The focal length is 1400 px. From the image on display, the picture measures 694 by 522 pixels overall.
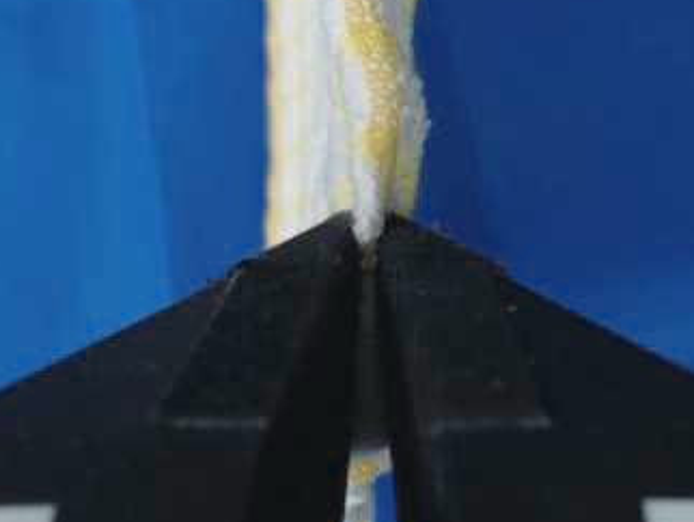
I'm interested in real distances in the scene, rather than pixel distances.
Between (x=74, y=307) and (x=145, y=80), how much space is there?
0.06 metres

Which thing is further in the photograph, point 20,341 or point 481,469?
point 20,341

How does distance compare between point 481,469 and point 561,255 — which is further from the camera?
point 561,255

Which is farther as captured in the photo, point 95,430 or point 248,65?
point 248,65

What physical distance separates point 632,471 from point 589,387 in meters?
0.01

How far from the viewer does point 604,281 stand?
0.29 meters

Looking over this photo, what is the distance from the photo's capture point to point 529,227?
30.1 centimetres

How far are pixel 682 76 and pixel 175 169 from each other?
0.12m

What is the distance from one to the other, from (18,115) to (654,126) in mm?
147

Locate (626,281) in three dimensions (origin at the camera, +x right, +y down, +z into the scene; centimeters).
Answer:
(5.9, 0.4, 29.4)

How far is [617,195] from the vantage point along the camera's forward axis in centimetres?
29.9

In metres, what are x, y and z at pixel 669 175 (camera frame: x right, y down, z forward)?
(0.069, -0.018, 0.297)

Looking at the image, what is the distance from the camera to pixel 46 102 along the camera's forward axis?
0.33m

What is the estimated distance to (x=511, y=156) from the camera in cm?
30.6

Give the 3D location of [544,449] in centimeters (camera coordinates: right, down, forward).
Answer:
(1.2, 1.1, 8.4)

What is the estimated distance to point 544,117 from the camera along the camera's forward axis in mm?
307

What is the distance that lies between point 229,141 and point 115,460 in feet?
0.79

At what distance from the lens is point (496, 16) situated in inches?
12.38

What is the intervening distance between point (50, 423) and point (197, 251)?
22.7 cm

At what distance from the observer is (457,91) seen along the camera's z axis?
31.2 cm

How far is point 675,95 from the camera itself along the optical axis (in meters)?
0.30
